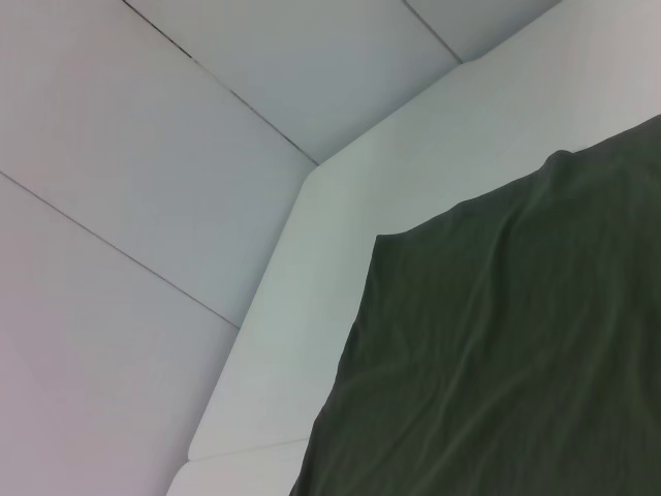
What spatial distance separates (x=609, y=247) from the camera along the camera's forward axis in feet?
1.592

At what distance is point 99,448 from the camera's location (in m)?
0.836

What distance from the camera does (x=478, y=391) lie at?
1.642ft

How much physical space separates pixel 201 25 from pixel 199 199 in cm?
27.3

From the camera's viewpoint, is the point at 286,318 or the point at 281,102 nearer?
the point at 286,318

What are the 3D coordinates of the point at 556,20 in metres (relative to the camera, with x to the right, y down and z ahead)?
(0.272, -0.285, 0.783)

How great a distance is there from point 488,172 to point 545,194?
4.75 inches

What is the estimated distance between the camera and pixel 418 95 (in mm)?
981

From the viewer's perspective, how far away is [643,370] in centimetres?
40.1

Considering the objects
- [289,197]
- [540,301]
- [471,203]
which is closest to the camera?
[540,301]

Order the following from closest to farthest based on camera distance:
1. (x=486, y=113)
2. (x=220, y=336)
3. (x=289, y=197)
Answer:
1. (x=486, y=113)
2. (x=220, y=336)
3. (x=289, y=197)

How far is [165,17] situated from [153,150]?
0.699 ft

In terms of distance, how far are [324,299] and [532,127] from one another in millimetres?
331

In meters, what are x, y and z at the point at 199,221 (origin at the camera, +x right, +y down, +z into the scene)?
(-0.221, -0.046, 1.008)

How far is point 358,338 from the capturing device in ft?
2.257

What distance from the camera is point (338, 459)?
0.590 meters

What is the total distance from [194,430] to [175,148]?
0.439 metres

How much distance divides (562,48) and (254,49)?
0.484m

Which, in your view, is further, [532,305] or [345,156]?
[345,156]

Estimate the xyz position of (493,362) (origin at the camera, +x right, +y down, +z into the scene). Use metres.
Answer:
(0.126, 0.090, 0.508)

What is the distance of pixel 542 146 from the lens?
2.096ft

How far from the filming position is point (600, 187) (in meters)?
0.533

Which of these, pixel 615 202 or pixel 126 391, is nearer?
pixel 615 202
